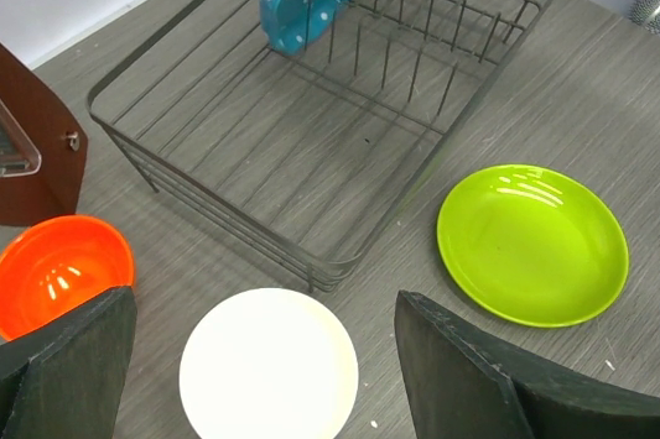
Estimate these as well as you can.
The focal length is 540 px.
To move the lime-green plate located at (529,233) onto the spot where the white bowl located at (270,372) is, which way and how far in camera left/right, up/down and forward/back? Report lengths in cm.
Answer: 22.2 centimetres left, 9.4 centimetres down, 10.0 centimetres back.
Moving left or right — which one takes the gripper toward the dish rack located at (289,141)?
Answer: Right.
Quick one: in the image, is the dish rack located at (289,141) down or up from the lime-green plate located at (529,233)?
Answer: Up.
Is the dish rack located at (289,141) positioned nearer to the camera than the white bowl located at (270,372), or farther away from it? Answer with closer or farther.
Answer: Farther.
